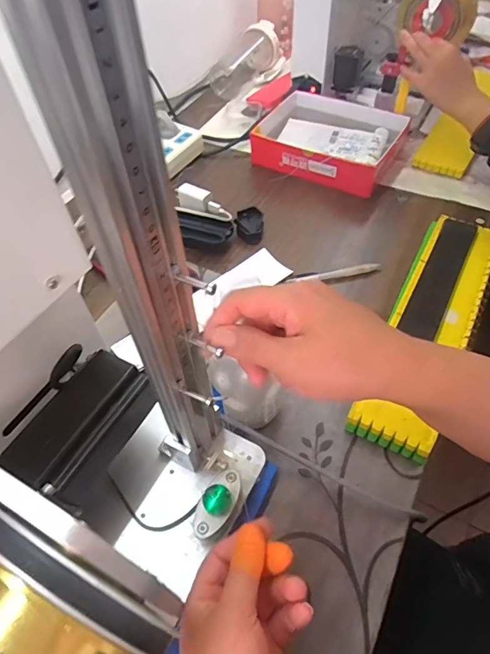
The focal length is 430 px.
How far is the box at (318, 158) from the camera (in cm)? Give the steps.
Endpoints: (258, 122), (394, 161)
Physical size ≈ 23.6 cm
Size in the image = √((394 - 258)² + (161 - 122)²) = 141 px
Depth = focal length × physical size / size in the image = 430 × 23.6 / 141 = 72.0 cm
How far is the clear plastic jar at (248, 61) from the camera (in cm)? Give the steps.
Endpoints: (213, 90), (276, 32)
Physical size ≈ 17.8 cm
Size in the image = √((276 - 213)² + (90 - 32)²) = 86 px
Depth = focal length × physical size / size in the image = 430 × 17.8 / 86 = 89.0 cm
